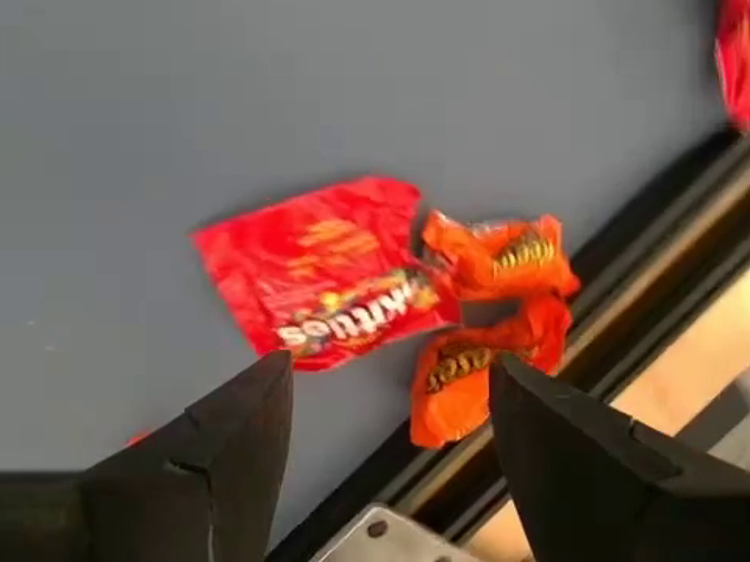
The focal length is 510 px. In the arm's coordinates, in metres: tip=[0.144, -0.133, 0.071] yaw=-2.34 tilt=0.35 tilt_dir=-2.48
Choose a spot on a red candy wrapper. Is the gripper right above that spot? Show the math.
Red candy wrapper: at (330, 291)
Spot straight below the gripper: (310, 263)
Error right in the image ≈ 0.006 m
Error up in the image ≈ -0.011 m
Image right, in the arm's axes = (cos(yaw), sin(yaw)) = (cos(-2.34), sin(-2.34)) = (-0.696, -0.718)
Image up, in the arm's axes = (-sin(yaw), cos(yaw)) = (0.718, -0.696)
Move = error right × image right + error up × image up = 0.006 × (-0.696, -0.718) + (-0.011) × (0.718, -0.696) = (-0.012, 0.003) m
New position = tip + move = (0.144, -0.133) + (-0.012, 0.003) = (0.132, -0.130) m
Distance to move = √((-0.012)² + 0.003²) = 0.012 m
Lined up (within 0.02 m)? 0.012 < 0.02, so yes
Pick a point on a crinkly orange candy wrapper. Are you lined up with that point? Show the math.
Crinkly orange candy wrapper: at (458, 356)
Spot straight below the gripper: (310, 263)
Error right in the image ≈ 0.057 m
Error up in the image ≈ -0.045 m
Image right, in the arm's axes = (cos(yaw), sin(yaw)) = (cos(-2.34), sin(-2.34)) = (-0.696, -0.718)
Image up, in the arm's axes = (-sin(yaw), cos(yaw)) = (0.718, -0.696)
Move = error right × image right + error up × image up = 0.057 × (-0.696, -0.718) + (-0.045) × (0.718, -0.696) = (-0.072, -0.010) m
New position = tip + move = (0.144, -0.133) + (-0.072, -0.010) = (0.072, -0.143) m
Distance to move = √((-0.072)² + (-0.010)²) = 0.073 m
Lined up (within 0.02 m)? 0.073 ≥ 0.02, so no
